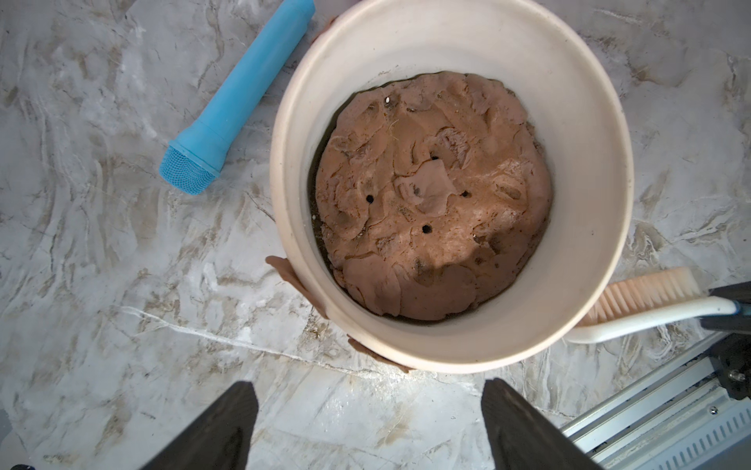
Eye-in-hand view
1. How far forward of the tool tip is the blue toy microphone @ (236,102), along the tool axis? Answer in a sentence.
For the fingertips to be even with the blue toy microphone @ (236,102), the arm must advance 24.0 centimeters.
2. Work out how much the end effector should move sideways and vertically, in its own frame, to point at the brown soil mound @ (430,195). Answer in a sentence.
The alignment correction needed for the brown soil mound @ (430,195) in the gripper frame is 4.5 centimeters to the right and 3.0 centimeters up.
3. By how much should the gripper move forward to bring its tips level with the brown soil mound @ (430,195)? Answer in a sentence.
Counting only the direction the gripper points, the brown soil mound @ (430,195) is ahead of the jaw tips by 12.8 centimeters.
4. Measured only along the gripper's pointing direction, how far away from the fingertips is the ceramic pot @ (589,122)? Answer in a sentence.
In the pointing direction, the distance still to close between the jaws and the ceramic pot @ (589,122) is 10.9 centimeters.
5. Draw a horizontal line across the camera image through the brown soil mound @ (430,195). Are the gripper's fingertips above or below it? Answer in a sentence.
In the camera image, the gripper's fingertips are below the brown soil mound @ (430,195).
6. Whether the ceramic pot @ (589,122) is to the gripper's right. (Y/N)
Y
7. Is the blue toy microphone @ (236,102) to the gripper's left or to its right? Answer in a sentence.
Aligning the TCP with the blue toy microphone @ (236,102) requires a shift to the left.
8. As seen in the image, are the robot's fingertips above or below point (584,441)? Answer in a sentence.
In the image, the robot's fingertips are above point (584,441).
